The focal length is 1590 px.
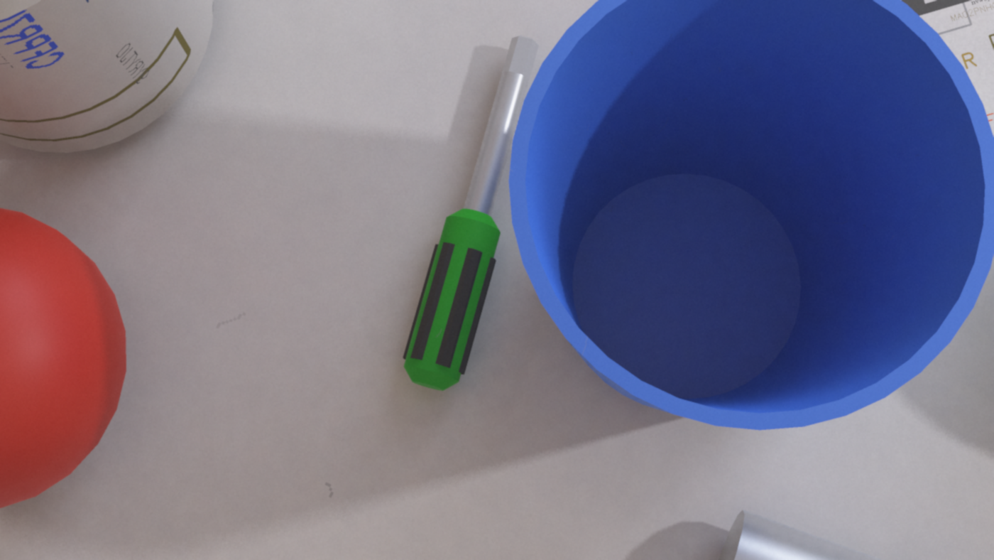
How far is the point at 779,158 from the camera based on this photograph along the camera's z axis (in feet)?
1.22

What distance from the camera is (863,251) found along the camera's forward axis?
350 mm

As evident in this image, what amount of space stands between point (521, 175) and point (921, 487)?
0.517 ft

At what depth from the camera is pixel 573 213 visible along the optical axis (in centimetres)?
36.9

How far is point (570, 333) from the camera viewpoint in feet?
0.93

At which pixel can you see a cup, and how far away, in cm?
(754, 202), 39.7 cm

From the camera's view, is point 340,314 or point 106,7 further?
point 340,314

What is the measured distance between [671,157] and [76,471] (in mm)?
165

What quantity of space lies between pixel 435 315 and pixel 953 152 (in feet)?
0.44

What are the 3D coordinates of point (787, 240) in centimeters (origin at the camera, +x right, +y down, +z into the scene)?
(7.2, -1.0, 39.6)

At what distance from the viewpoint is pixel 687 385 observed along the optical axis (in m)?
0.39

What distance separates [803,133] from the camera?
354mm

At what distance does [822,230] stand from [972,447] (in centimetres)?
6.8

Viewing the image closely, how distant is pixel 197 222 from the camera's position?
40.1cm

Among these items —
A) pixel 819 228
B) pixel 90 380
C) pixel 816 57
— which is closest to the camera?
pixel 816 57

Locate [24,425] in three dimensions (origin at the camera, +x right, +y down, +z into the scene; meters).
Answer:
(-0.100, 0.031, 0.338)

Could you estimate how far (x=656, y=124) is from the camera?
364 millimetres

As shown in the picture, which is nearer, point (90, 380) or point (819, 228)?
point (90, 380)
